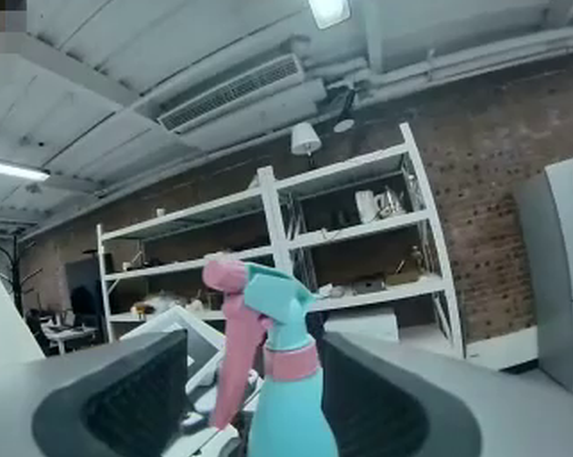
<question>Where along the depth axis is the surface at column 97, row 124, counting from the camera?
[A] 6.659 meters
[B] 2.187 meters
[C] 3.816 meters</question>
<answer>B</answer>
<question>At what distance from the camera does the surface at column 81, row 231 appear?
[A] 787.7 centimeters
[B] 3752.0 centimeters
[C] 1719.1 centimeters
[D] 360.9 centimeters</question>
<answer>D</answer>
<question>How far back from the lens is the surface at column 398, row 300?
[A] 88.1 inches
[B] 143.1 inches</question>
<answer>A</answer>
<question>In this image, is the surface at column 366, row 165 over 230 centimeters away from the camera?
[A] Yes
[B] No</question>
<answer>B</answer>
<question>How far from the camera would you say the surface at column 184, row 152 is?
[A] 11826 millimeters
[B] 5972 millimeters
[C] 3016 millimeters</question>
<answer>C</answer>
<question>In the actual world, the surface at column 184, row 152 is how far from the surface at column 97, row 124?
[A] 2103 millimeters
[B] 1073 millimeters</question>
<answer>B</answer>
